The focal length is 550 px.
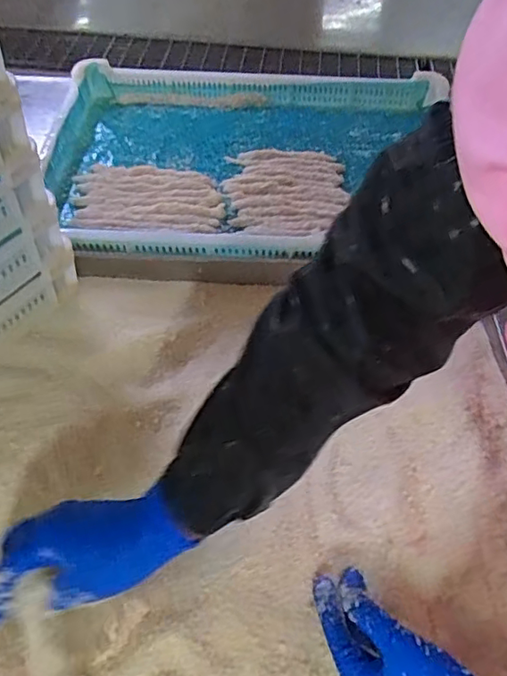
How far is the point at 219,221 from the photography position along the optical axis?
2.385 feet

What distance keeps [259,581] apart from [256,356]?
0.210 m

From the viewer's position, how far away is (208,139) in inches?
33.48

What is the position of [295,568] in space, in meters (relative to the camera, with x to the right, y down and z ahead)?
(0.037, 0.203, 0.505)

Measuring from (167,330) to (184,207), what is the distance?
18.3cm

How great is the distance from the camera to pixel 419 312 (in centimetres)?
33.9

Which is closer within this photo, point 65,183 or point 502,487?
point 502,487

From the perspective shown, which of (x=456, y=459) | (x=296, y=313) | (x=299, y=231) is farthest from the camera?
(x=299, y=231)

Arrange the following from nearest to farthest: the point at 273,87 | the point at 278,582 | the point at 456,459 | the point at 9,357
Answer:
the point at 278,582, the point at 456,459, the point at 9,357, the point at 273,87

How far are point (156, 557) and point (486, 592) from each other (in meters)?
0.281

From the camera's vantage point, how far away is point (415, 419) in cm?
57.6

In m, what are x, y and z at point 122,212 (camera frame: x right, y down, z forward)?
(-0.174, -0.168, 0.726)

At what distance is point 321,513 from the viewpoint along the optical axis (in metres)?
0.542

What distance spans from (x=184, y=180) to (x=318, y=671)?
0.592 meters

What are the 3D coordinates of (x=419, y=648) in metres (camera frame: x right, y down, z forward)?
(0.119, 0.221, 0.413)

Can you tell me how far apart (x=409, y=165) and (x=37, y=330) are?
1.575 feet

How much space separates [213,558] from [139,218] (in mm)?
432

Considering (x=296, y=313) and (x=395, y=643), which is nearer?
(x=296, y=313)

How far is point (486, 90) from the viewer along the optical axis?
0.851 ft

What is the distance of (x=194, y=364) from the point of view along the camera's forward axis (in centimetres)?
65.2

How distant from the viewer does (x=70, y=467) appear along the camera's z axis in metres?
0.563

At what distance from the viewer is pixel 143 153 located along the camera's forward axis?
32.46 inches

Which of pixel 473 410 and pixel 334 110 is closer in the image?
pixel 473 410
